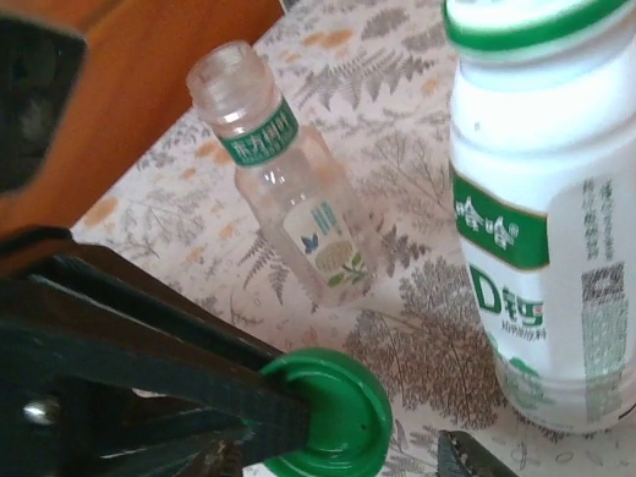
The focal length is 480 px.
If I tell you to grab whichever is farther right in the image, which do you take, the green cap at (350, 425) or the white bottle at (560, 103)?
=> the white bottle
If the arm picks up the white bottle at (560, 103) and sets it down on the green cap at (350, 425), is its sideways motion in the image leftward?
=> yes
